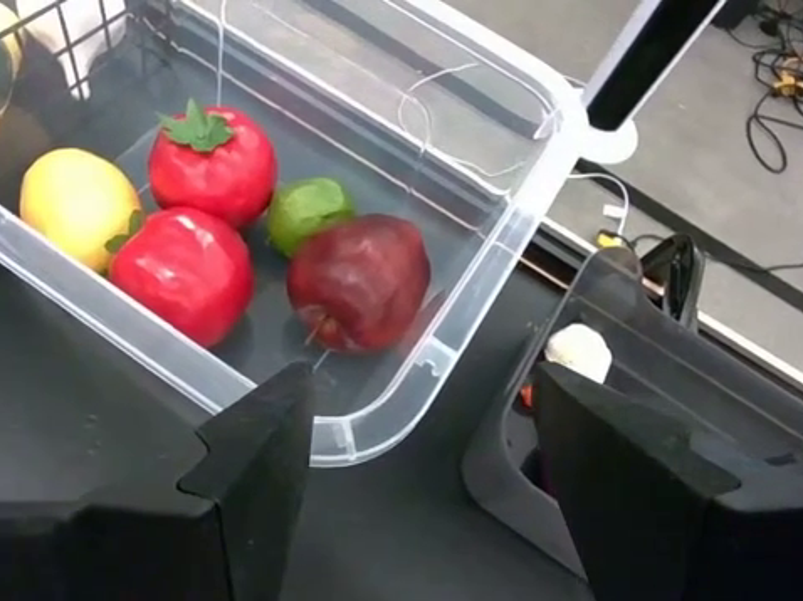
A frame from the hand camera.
In image terms, which way, left or right, should the gripper shift to go from the yellow lemon over to the dark red apple?
Answer: right
Which way does the dark red apple slide in the picture if it's pulled away from the yellow lemon, right or left?
Answer: right
